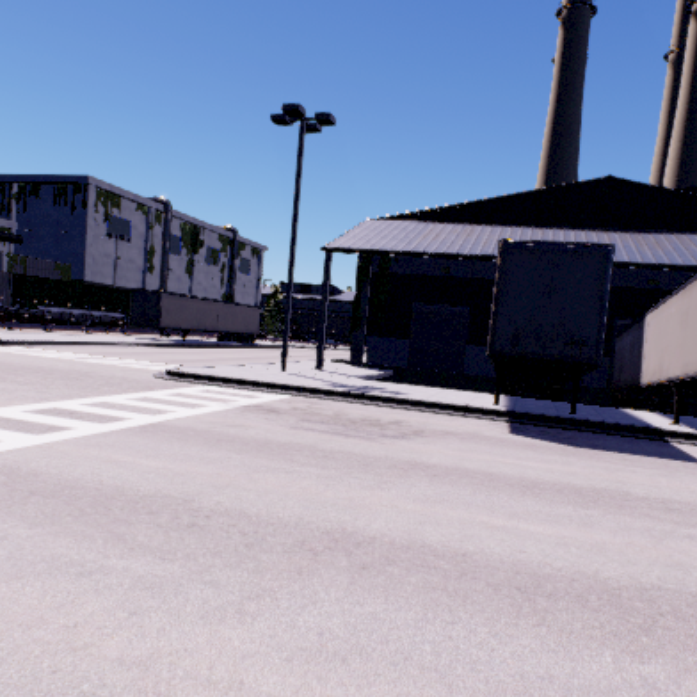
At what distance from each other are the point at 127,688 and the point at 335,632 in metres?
1.30

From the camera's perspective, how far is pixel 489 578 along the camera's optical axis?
471cm

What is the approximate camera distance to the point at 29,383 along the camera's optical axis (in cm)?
1485

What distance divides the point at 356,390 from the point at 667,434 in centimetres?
878

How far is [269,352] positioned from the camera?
148 ft

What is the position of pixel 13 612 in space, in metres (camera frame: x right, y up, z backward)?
(-2.14, -1.70, -3.64)

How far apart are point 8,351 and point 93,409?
1572 centimetres

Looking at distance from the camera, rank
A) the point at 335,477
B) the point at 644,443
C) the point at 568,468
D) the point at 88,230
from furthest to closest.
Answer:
the point at 88,230 → the point at 644,443 → the point at 568,468 → the point at 335,477

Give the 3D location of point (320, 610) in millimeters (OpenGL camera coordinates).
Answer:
(-191, -1872, -3940)

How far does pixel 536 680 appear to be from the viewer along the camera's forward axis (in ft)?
10.7

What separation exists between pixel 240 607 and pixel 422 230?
25916 mm

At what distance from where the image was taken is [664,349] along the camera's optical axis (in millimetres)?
17207

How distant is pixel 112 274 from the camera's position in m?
66.8

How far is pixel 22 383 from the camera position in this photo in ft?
48.3

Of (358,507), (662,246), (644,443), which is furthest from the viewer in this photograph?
(662,246)

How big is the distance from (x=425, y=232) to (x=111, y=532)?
80.8ft

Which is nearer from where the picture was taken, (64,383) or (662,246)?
(64,383)

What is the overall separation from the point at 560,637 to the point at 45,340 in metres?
30.7

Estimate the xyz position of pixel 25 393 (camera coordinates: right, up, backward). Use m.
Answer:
(-7.20, -1.06, -12.98)

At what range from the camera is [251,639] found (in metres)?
3.51

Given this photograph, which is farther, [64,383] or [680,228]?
[680,228]

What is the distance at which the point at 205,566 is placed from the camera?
4548 mm

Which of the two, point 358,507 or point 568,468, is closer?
point 358,507
